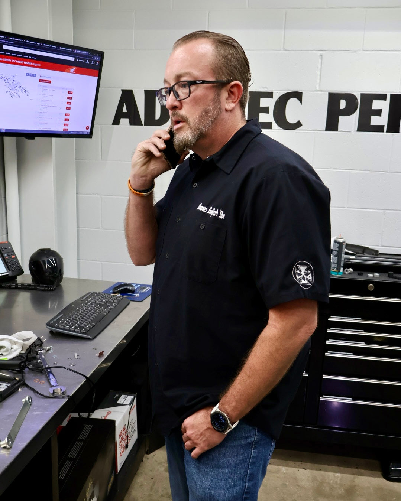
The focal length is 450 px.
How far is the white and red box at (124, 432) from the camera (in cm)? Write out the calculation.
Opposite edges: (114, 391), (117, 473)
Actual size parallel to the image plane ≈ 35.6 cm
Size in pixels = √((117 - 114)² + (473 - 391)²) = 82 px
Depth = focal length × actual size / size in pixels = 450 × 35.6 / 82 = 195.4 cm
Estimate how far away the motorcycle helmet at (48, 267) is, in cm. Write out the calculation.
Opposite edges: (46, 248), (46, 285)
Actual size parallel to the image plane ≈ 17.3 cm
Size in pixels = 285 - 248 = 37 px
Depth = focal length × actual size / size in pixels = 450 × 17.3 / 37 = 210.4 cm
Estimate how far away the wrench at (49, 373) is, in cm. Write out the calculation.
Opposite edges: (37, 350), (62, 396)
Actual size parallel to the image plane ≈ 14.8 cm
Size in pixels = √((62 - 37)² + (396 - 350)²) = 52 px
Depth = focal length × actual size / size in pixels = 450 × 14.8 / 52 = 128.1 cm
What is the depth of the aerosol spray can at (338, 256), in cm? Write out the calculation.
Opposite edges: (339, 236), (336, 275)
Actual size parallel to the image plane ≈ 19.7 cm
Size in pixels = √((339 - 336)² + (275 - 236)²) = 39 px
Depth = focal length × actual size / size in pixels = 450 × 19.7 / 39 = 227.3 cm
